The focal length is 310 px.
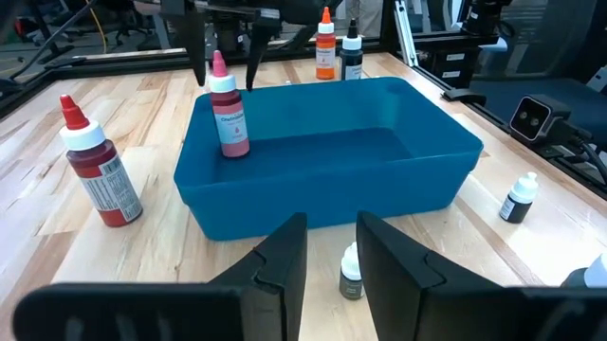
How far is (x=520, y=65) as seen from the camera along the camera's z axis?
147.0cm

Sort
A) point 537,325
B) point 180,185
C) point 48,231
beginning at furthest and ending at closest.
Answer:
point 48,231 > point 180,185 > point 537,325

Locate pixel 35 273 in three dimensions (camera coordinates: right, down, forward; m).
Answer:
(-0.218, 0.081, 0.245)

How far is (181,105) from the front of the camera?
0.508 m

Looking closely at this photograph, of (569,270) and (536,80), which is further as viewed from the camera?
(536,80)

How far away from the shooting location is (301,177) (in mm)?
231

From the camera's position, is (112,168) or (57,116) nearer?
(112,168)

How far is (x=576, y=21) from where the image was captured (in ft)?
4.128

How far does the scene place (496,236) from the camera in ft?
0.867

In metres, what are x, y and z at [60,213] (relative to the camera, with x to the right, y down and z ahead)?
(-0.244, 0.040, 0.302)

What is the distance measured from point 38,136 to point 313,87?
39.8cm

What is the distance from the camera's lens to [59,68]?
2.084ft

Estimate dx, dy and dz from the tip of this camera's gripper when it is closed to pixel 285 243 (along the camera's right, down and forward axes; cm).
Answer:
(-1.5, -0.1, -3.1)

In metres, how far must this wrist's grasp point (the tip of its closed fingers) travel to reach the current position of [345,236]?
0.167

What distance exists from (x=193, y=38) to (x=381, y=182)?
23.7cm

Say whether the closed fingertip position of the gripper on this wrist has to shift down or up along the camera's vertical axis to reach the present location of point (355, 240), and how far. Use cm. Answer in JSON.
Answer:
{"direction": "down", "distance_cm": 3.9}

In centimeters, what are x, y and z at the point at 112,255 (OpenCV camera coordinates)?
(-16.4, 7.0, 25.9)

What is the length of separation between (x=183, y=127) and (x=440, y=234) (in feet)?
1.202

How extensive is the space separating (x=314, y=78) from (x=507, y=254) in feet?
1.494

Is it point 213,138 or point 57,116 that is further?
point 57,116

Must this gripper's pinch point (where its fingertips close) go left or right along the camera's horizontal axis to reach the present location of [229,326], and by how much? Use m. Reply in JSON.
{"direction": "left", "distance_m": 0.019}

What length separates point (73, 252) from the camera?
10.30 inches

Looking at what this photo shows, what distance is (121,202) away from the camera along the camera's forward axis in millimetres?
274

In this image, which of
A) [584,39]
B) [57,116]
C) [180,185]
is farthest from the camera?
[584,39]

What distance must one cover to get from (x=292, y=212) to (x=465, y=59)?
72.8 centimetres

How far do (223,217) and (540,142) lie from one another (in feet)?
1.221

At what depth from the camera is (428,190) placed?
268 millimetres
